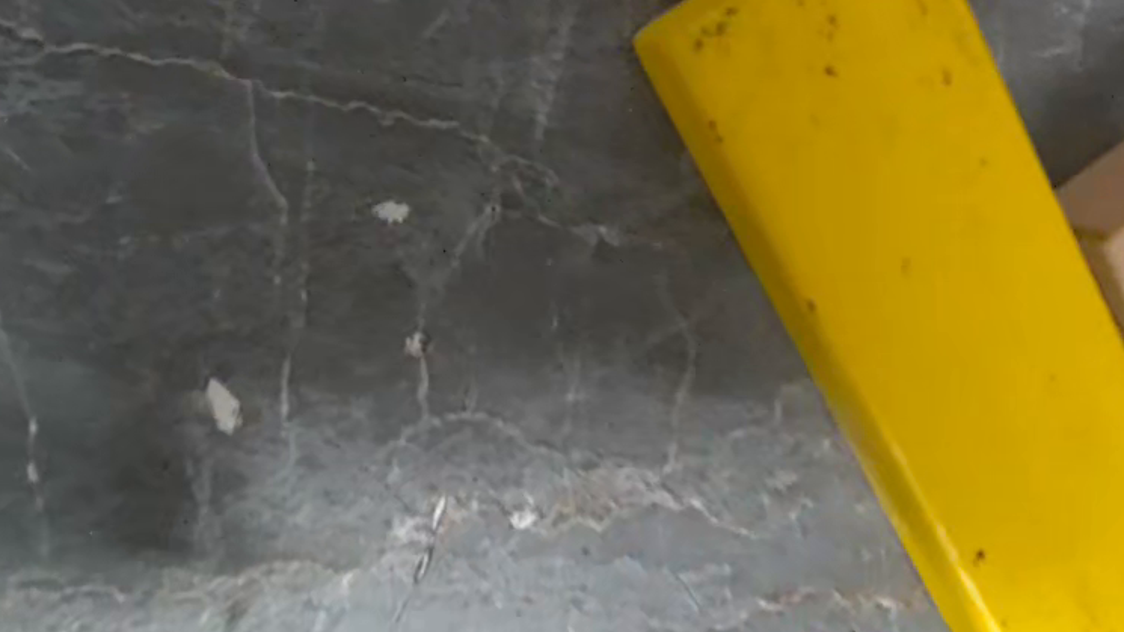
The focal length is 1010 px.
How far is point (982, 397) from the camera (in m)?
0.109
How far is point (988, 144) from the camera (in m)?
0.104
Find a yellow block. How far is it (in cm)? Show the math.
Position in the image: (821, 70)
Opposite edges: (824, 392), (1081, 253)
Apparent span = √((1081 - 824)² + (392 - 253)²) = 292 px
Physical span ≈ 3.1 cm
Depth = focal length · physical span / apparent span = 1010 · 3.1 / 292 = 10.7 cm
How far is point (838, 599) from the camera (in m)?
0.125
